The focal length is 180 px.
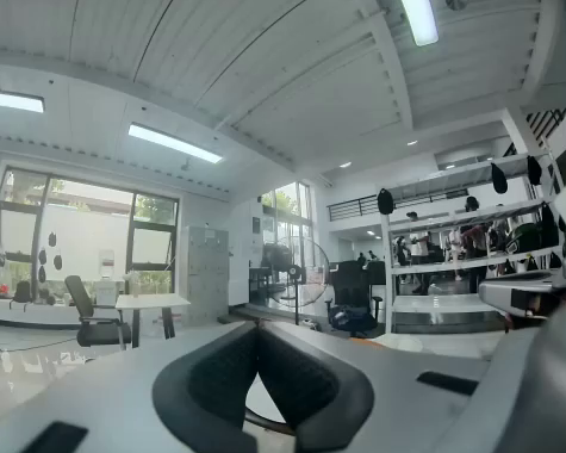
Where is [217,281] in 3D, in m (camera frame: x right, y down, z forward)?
(-1.405, 1.215, 3.651)

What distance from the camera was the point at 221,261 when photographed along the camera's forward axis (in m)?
3.787

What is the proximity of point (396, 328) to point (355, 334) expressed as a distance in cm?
65.4

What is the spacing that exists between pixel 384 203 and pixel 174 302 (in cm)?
262.9

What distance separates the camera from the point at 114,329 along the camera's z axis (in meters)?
1.339

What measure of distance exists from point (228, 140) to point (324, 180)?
7.609m

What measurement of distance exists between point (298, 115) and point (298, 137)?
51.1cm

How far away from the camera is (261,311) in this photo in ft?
12.005

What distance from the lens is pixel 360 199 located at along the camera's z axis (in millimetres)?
9392

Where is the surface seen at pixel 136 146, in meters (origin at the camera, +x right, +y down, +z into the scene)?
(-2.362, -1.355, 2.249)

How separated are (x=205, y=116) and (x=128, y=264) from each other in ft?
10.496

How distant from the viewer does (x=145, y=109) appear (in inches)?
64.82

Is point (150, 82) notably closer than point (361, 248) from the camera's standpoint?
Yes

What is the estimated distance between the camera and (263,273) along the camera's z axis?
16.839 feet

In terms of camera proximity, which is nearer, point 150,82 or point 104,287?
point 150,82

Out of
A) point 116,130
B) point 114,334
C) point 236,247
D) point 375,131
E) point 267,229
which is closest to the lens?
point 114,334

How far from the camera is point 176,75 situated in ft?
4.520

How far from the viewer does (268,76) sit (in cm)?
164.1

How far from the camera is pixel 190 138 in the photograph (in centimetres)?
242.1

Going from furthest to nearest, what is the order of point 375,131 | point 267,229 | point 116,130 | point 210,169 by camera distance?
point 267,229, point 210,169, point 375,131, point 116,130

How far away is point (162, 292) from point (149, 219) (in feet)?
5.484

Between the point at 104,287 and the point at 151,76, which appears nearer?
the point at 151,76

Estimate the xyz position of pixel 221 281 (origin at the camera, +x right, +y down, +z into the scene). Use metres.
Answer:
(-1.344, 1.230, 3.712)
